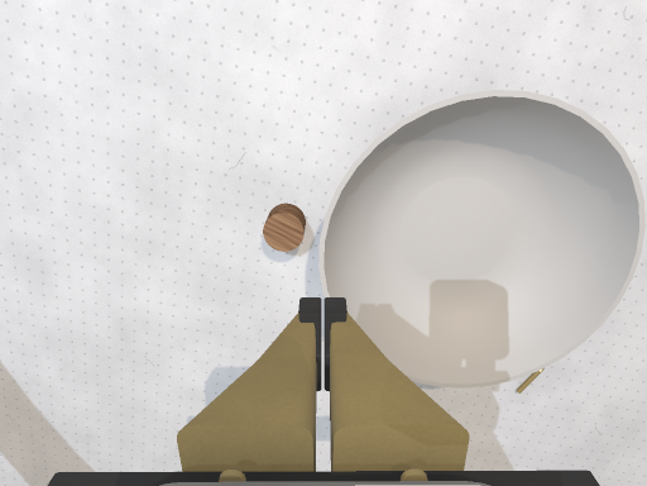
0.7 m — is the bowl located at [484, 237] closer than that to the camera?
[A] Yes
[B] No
[A]
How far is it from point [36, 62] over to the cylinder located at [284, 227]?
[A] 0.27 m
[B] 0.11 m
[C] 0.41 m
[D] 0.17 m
[D]
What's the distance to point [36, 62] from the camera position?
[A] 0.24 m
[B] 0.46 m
[A]
